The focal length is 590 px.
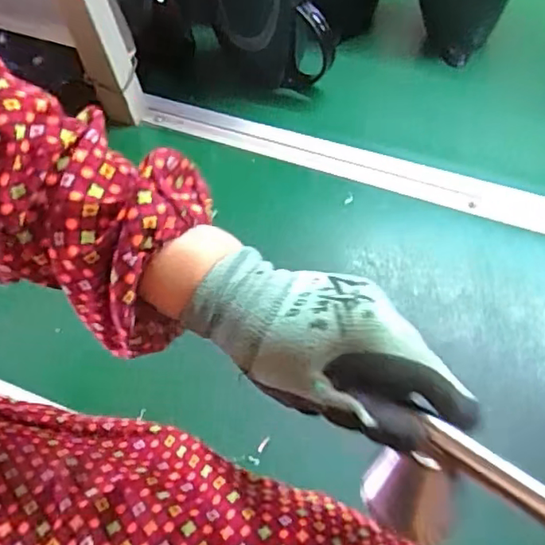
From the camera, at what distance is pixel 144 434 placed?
0.437m

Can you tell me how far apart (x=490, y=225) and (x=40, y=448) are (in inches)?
17.45

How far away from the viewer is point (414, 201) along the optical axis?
0.609m

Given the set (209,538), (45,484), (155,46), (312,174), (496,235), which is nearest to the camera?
(209,538)

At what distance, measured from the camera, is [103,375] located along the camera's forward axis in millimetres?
608

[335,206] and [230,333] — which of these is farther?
[335,206]

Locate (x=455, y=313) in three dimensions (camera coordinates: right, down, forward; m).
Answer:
(0.171, 0.038, 0.535)

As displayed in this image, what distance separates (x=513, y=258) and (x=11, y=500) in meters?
0.453

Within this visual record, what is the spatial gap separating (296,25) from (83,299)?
453 mm

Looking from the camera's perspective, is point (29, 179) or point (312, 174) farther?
point (312, 174)

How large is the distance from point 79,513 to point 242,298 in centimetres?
16.1

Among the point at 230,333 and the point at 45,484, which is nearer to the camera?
the point at 230,333

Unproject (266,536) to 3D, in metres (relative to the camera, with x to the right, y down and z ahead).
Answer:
(-0.002, 0.150, 0.349)

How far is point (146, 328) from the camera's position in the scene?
34.8 cm

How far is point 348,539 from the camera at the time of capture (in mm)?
362

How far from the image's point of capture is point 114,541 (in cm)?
35.3

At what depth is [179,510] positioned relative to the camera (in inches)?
14.37

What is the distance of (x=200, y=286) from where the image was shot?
1.061 ft

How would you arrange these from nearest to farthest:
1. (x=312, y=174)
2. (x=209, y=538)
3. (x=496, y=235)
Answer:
(x=209, y=538) → (x=496, y=235) → (x=312, y=174)

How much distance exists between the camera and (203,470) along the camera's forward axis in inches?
15.62

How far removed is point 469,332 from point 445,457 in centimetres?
23.9

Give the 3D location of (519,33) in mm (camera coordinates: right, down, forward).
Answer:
(318, -308, 712)

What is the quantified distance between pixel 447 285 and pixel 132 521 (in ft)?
1.109
